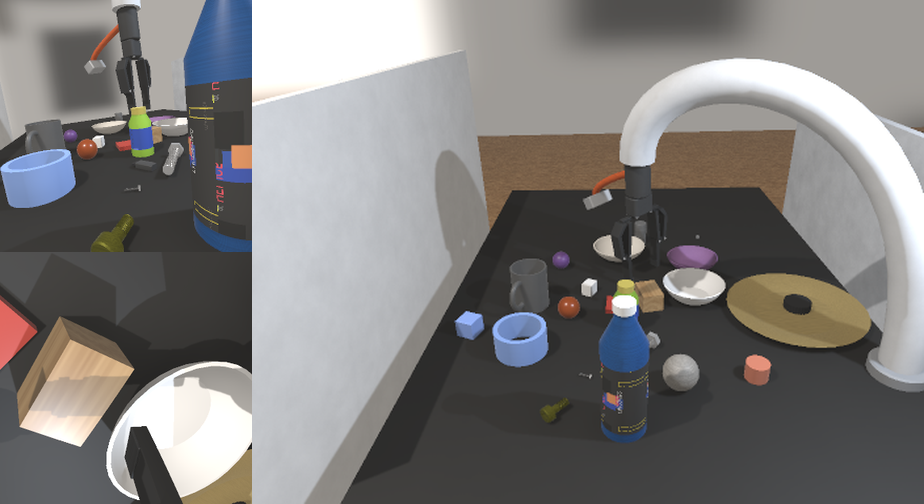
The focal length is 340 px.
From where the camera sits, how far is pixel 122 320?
0.21 meters

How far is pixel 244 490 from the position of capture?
14.23 inches

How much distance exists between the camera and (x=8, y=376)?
0.679 feet

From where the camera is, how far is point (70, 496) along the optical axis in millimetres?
282

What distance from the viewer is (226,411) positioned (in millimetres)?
269

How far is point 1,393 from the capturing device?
0.695ft

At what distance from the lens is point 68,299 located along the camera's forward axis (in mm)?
195
